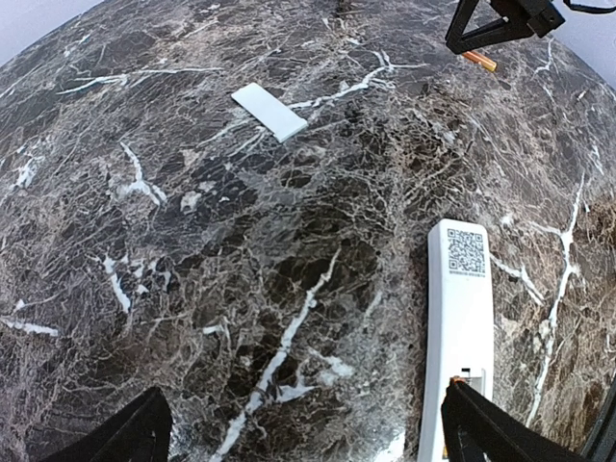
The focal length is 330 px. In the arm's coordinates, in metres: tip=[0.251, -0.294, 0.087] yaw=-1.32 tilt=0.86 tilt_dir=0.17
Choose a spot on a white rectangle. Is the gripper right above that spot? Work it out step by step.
White rectangle: pixel (253, 98)
Spot straight below the gripper: (294, 395)
Gap right in the image ≈ -0.031 m
Gap up in the image ≈ 0.204 m
Image right, in the arm's axes = (cos(yaw), sin(yaw)) = (cos(-1.32), sin(-1.32)) = (0.248, -0.969)
Image up, in the arm's axes = (-sin(yaw), cos(yaw)) = (0.969, 0.248)
Move = gap right × image right + gap up × image up = -0.031 × (0.248, -0.969) + 0.204 × (0.969, 0.248) = (0.190, 0.081) m
Goal = tip + move = (0.251, -0.294) + (0.190, 0.081) = (0.441, -0.213) m
Length of the move = √(0.190² + 0.081²) = 0.207 m
Lined up (within 0.02 m)? 0.207 ≥ 0.02, so no
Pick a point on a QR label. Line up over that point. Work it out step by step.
QR label: pixel (467, 250)
Spot straight below the gripper: (294, 395)
Gap right in the image ≈ 0.101 m
Gap up in the image ≈ 0.074 m
Image right, in the arm's axes = (cos(yaw), sin(yaw)) = (cos(-1.32), sin(-1.32)) = (0.248, -0.969)
Image up, in the arm's axes = (-sin(yaw), cos(yaw)) = (0.969, 0.248)
Move = gap right × image right + gap up × image up = 0.101 × (0.248, -0.969) + 0.074 × (0.969, 0.248) = (0.097, -0.080) m
Goal = tip + move = (0.251, -0.294) + (0.097, -0.080) = (0.348, -0.374) m
Length of the move = √(0.097² + (-0.080)²) = 0.126 m
Already lined up (within 0.02 m)? 0.126 ≥ 0.02, so no
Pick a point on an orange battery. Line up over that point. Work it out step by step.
Orange battery: pixel (474, 57)
Spot straight below the gripper: (294, 395)
Gap right in the image ≈ 0.163 m
Gap up in the image ≈ 0.258 m
Image right, in the arm's axes = (cos(yaw), sin(yaw)) = (cos(-1.32), sin(-1.32)) = (0.248, -0.969)
Image up, in the arm's axes = (-sin(yaw), cos(yaw)) = (0.969, 0.248)
Move = gap right × image right + gap up × image up = 0.163 × (0.248, -0.969) + 0.258 × (0.969, 0.248) = (0.290, -0.094) m
Goal = tip + move = (0.251, -0.294) + (0.290, -0.094) = (0.541, -0.388) m
Length of the move = √(0.290² + (-0.094)²) = 0.305 m
Already lined up (within 0.02 m)? 0.305 ≥ 0.02, so no
